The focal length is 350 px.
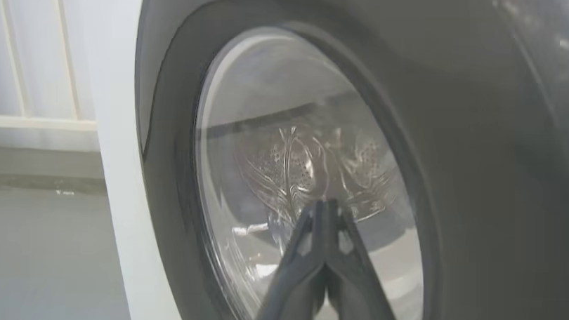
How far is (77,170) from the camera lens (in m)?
1.361

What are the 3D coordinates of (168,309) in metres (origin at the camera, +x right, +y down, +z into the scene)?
(-0.166, 0.216, 0.536)

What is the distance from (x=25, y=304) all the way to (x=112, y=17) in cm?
73.3

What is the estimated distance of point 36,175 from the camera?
52.02 inches

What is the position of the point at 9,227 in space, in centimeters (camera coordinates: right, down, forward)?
(-79.6, 19.5, 110.9)

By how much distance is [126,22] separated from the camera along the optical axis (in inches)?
15.36

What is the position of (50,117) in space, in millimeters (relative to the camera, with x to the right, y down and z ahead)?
(-831, -153, 1343)

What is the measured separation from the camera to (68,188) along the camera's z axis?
132.1cm

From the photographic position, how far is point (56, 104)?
52.01 inches

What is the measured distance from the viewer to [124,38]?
0.397m

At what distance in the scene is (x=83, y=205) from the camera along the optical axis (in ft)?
4.063

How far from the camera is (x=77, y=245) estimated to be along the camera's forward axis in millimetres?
1033

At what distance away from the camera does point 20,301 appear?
0.830m
